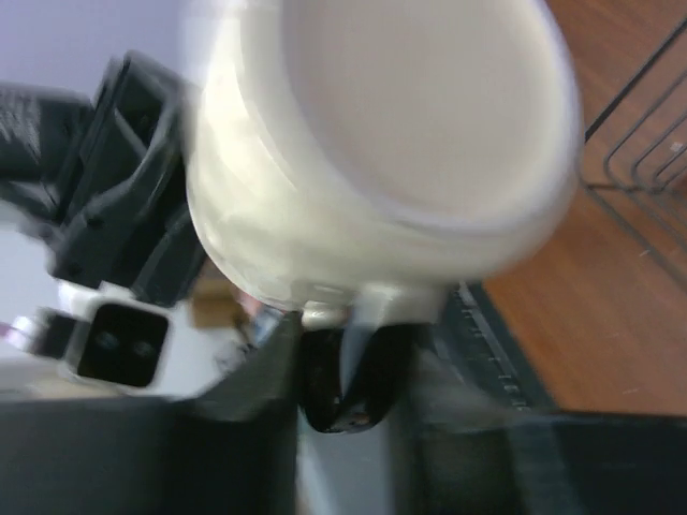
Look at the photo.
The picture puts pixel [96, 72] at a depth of 635 mm.
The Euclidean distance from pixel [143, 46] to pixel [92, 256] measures 581 mm.
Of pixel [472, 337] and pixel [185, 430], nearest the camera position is pixel [185, 430].
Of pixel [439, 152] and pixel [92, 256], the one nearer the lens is pixel [439, 152].
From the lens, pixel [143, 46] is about 617 mm away.
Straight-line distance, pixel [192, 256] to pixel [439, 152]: 138 mm.
